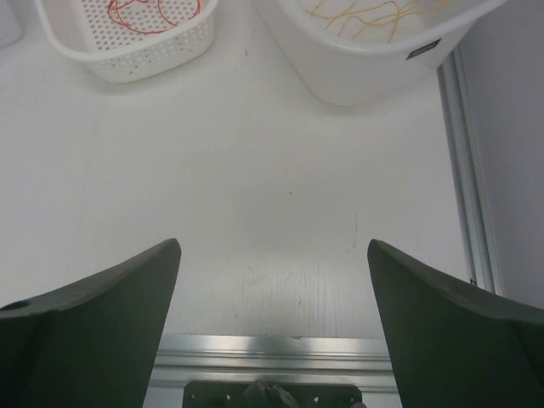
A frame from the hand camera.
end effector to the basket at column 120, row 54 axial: 34 cm.
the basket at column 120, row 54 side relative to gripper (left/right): Left.
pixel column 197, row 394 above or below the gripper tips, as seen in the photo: Below.
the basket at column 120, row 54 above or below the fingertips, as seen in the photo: Above.
